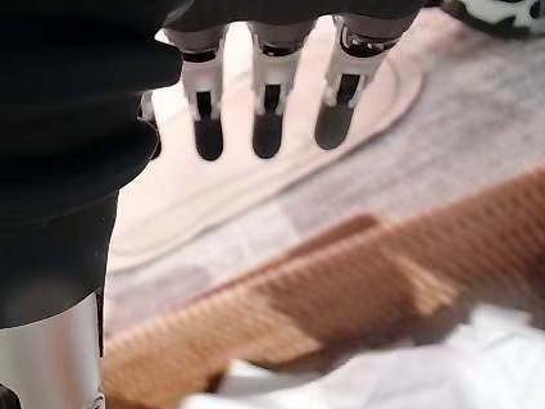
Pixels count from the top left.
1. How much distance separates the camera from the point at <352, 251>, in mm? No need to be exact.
303 mm
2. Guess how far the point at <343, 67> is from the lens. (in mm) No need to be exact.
147 mm
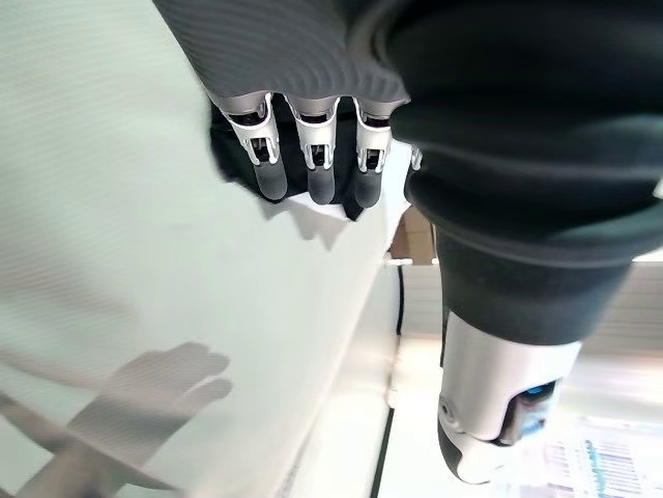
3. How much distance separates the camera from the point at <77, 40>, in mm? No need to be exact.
187 mm
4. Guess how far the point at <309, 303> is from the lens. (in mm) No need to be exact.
403 mm
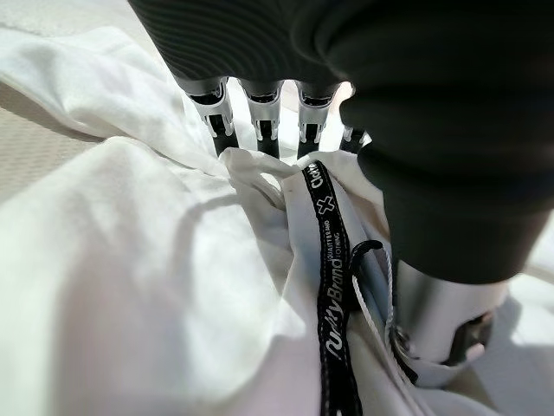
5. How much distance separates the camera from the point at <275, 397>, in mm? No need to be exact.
69 mm
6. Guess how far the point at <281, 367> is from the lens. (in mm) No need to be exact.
73 mm
